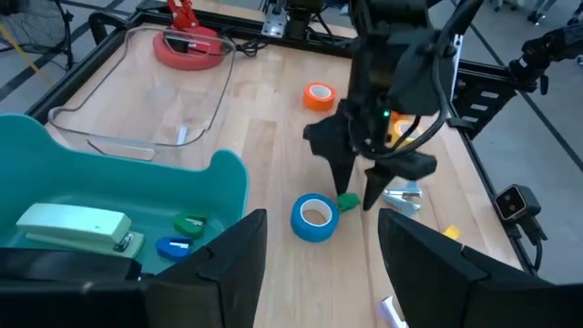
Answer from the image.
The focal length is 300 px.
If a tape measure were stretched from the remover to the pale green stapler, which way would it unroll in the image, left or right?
left
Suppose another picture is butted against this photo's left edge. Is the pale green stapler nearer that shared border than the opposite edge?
yes
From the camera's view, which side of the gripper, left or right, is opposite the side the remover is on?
left
